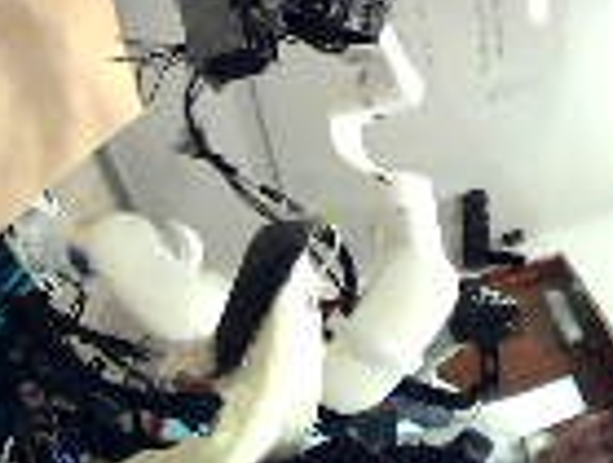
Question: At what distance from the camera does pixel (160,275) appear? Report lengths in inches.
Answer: 15.1

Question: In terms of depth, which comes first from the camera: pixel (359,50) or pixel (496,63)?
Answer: pixel (359,50)

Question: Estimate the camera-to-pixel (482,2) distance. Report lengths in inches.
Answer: 32.3

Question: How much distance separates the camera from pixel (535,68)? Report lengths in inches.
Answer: 37.6

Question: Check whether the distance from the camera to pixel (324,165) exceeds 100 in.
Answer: No.

